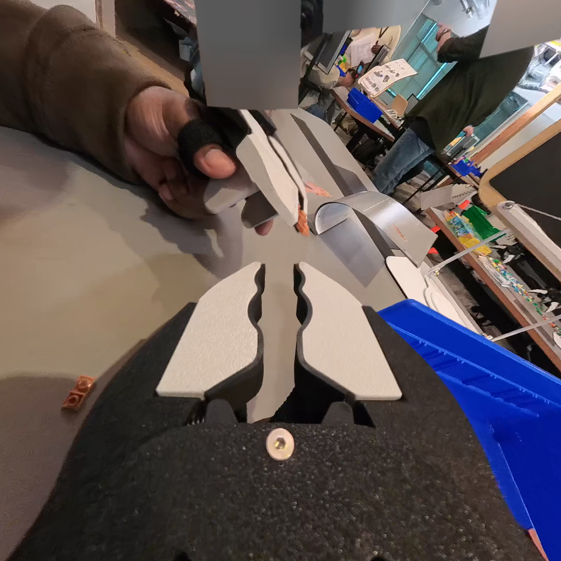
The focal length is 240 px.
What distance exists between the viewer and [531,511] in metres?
0.245

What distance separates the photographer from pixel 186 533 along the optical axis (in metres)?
0.039

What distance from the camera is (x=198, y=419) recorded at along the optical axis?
0.204 ft

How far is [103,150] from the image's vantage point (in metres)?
0.200

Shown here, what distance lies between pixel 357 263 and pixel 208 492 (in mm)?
353

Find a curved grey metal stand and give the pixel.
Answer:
(364,218)

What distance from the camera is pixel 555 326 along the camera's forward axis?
1395 millimetres

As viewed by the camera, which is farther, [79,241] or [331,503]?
[79,241]

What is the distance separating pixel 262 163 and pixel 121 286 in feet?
0.428

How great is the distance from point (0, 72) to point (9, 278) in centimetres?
16.1

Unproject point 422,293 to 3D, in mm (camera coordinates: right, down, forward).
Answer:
(246, 23, 410)

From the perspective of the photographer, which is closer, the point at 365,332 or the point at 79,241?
the point at 365,332

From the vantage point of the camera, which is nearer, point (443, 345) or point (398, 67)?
point (443, 345)

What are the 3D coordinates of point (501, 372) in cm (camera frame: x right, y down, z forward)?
(19.7, 8.2, 21.0)

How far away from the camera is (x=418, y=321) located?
167mm

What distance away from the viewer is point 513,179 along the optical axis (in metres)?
0.370

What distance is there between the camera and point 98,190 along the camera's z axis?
20.2 cm

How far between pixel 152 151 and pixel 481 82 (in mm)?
2075
